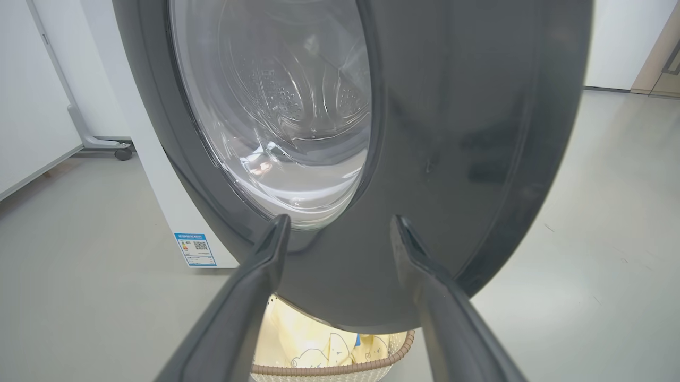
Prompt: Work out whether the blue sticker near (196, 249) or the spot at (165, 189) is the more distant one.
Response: The blue sticker near (196, 249) is farther.

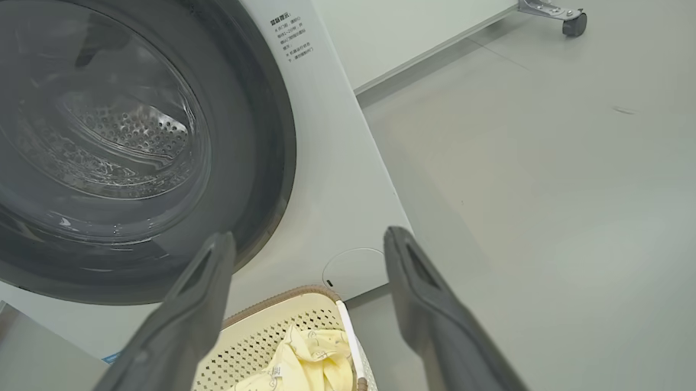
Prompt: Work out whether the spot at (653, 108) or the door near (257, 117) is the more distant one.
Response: The spot at (653, 108) is farther.

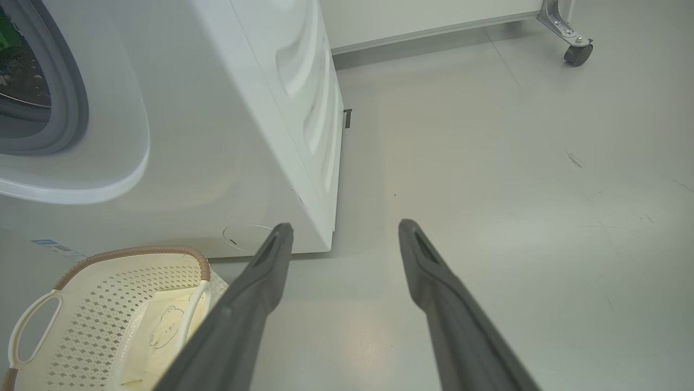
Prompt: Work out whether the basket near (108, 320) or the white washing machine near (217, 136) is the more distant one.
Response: The basket is farther.

